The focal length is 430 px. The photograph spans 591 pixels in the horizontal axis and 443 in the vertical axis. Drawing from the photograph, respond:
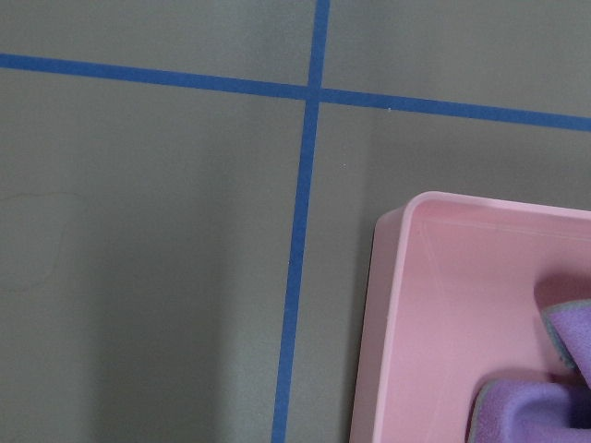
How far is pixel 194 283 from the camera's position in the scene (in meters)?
0.310

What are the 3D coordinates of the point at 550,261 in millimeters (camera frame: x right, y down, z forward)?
(189, 31, 317)

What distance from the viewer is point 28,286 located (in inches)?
12.05

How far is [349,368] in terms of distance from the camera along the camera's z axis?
12.41 inches

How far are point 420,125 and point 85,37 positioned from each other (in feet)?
0.817

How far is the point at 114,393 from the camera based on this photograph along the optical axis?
31.0 cm

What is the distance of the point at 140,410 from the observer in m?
0.310

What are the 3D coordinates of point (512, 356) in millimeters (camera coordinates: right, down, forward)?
(161, 102, 319)

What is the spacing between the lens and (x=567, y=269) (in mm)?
318

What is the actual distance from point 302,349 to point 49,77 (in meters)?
0.267

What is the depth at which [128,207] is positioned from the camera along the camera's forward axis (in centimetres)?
30.7

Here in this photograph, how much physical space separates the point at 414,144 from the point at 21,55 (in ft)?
0.946

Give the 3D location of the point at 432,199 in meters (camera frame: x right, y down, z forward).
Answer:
(0.067, -0.010, 0.210)

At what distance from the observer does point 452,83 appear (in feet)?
1.028

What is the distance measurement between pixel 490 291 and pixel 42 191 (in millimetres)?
334

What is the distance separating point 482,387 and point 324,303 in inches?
5.25

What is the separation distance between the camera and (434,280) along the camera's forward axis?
0.314 metres

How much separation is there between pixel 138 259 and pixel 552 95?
328 millimetres
